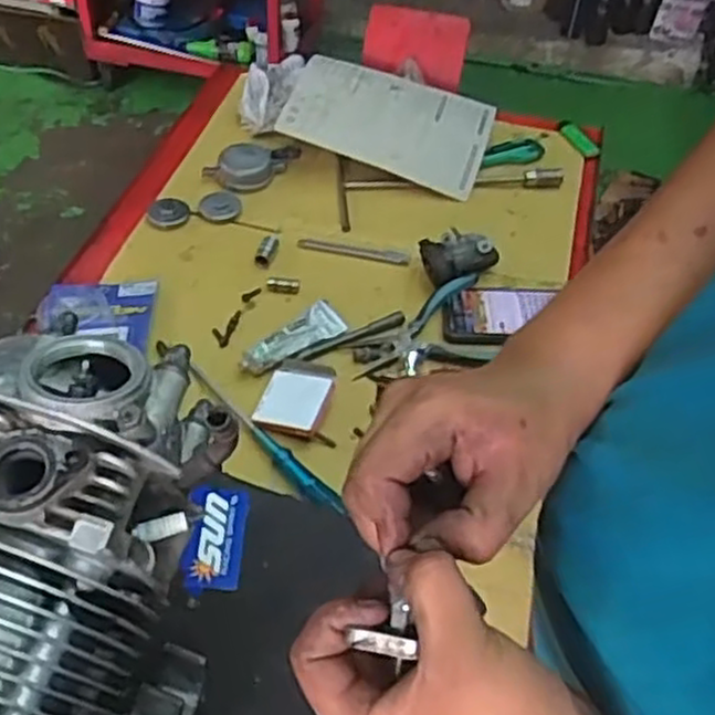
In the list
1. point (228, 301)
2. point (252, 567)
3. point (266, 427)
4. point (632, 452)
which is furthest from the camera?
point (228, 301)

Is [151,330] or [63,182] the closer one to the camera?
[151,330]

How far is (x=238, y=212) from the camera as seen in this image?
1.07m

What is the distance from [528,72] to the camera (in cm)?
278.5

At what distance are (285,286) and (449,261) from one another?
0.19 meters

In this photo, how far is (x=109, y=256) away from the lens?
995 millimetres

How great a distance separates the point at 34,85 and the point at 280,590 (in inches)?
91.42

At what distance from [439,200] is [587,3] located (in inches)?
73.74

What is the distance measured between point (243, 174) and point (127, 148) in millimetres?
1399

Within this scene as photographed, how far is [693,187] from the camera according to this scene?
0.44 meters

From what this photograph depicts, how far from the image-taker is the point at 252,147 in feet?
3.64

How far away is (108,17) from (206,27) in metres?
0.28

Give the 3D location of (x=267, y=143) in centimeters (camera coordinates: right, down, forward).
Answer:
(-12.6, -29.9, 115.4)

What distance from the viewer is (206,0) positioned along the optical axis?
94.63 inches

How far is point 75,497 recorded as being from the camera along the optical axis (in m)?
0.35

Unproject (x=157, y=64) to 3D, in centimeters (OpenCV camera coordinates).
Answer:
(-59.9, -87.6, 244.1)

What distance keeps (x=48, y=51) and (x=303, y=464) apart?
209.6cm

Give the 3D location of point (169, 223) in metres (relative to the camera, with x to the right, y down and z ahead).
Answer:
(-0.238, -0.169, 1.036)

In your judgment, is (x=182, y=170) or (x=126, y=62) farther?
(x=126, y=62)

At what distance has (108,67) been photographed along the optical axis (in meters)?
2.44

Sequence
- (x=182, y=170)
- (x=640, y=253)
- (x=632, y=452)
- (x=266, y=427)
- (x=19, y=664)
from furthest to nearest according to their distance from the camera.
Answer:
(x=182, y=170)
(x=266, y=427)
(x=640, y=253)
(x=632, y=452)
(x=19, y=664)

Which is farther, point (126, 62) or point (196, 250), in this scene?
point (126, 62)

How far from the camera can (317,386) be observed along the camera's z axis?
0.84m
